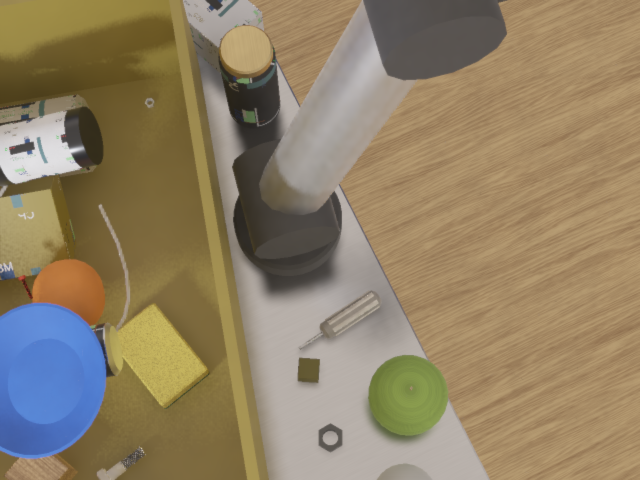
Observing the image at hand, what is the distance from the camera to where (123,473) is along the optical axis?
47.04 inches

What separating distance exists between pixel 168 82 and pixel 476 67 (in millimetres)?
941

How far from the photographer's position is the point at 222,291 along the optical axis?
102.6 cm

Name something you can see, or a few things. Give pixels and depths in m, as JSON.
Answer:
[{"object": "block", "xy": [308, 370], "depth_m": 1.204}, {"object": "sponge", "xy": [160, 356], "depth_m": 1.199}]

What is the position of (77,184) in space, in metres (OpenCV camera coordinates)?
(-0.276, -0.063, 1.285)

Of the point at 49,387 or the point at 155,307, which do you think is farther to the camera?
the point at 155,307

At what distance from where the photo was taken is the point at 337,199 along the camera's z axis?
1247 millimetres

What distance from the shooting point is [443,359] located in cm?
196.8

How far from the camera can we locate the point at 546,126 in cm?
208.8

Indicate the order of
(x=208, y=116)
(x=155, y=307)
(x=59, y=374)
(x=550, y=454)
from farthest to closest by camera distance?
1. (x=550, y=454)
2. (x=208, y=116)
3. (x=155, y=307)
4. (x=59, y=374)

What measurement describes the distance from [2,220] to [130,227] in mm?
150

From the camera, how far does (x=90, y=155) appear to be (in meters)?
1.117

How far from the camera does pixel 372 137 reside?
3.231 feet

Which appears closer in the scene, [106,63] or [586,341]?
[106,63]

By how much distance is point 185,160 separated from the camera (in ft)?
4.240

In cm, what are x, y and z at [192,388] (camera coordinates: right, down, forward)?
(-13.8, 16.0, 121.9)

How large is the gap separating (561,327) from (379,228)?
1.198 feet

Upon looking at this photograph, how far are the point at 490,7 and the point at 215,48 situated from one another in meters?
0.540
